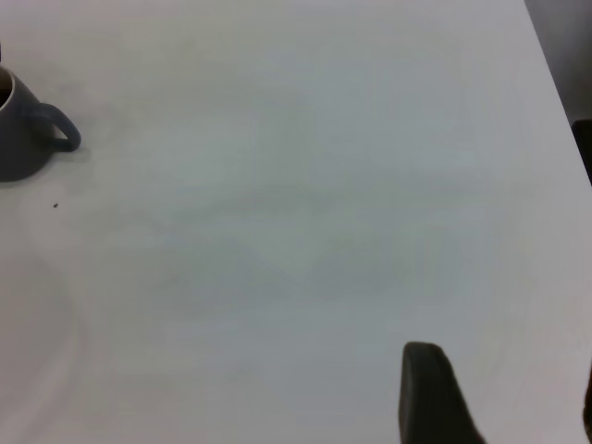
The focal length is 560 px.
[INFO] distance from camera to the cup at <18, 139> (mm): 544
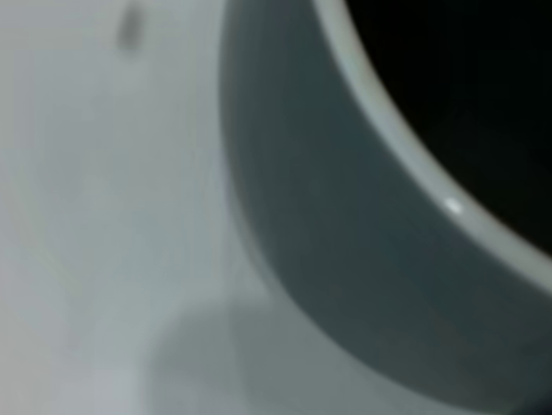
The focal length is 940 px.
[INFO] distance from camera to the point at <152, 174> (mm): 185
